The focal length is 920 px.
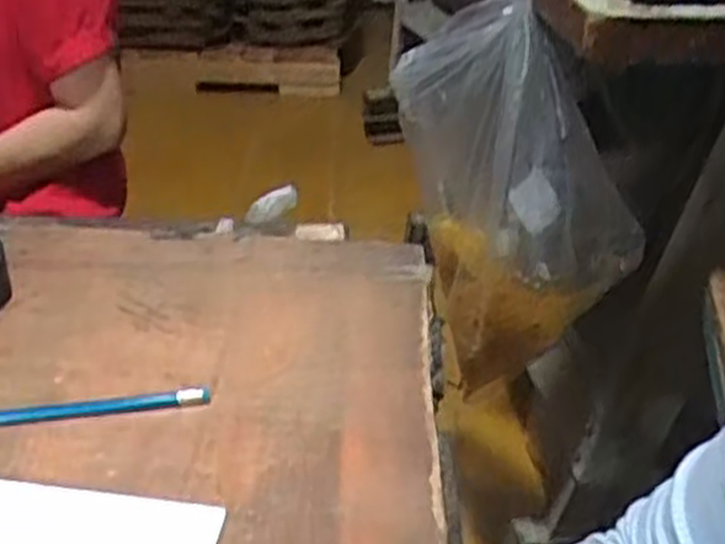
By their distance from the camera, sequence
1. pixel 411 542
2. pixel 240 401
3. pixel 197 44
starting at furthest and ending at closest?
pixel 197 44 > pixel 240 401 > pixel 411 542

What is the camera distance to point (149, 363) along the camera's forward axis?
23.79 inches

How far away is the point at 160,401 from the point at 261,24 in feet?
7.791

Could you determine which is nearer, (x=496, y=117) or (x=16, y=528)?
(x=16, y=528)

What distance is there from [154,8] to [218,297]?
215.6 centimetres

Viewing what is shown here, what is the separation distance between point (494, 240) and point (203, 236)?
1.204 feet

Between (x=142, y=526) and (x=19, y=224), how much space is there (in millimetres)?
355

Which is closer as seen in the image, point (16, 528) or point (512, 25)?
point (16, 528)

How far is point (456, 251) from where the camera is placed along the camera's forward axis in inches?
40.55

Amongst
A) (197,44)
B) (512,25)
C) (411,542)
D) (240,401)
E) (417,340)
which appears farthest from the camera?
(197,44)

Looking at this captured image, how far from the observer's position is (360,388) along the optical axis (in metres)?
0.596

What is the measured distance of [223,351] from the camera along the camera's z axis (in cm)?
61.7

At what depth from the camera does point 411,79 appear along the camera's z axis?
98.7cm

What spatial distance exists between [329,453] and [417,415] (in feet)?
0.216

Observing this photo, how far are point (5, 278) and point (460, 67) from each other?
0.482 meters

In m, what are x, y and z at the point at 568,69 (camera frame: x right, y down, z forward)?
(0.201, -0.198, 0.904)

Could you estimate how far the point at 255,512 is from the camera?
48.9cm

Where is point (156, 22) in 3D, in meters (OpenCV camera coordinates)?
(-0.581, -0.704, 2.629)

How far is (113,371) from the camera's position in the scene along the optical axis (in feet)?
1.939

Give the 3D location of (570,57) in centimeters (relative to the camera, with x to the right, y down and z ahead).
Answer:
(20.2, -20.8, 89.6)

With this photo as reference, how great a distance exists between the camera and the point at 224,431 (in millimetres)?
545

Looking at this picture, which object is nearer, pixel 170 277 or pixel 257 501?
pixel 257 501

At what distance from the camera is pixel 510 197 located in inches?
37.76
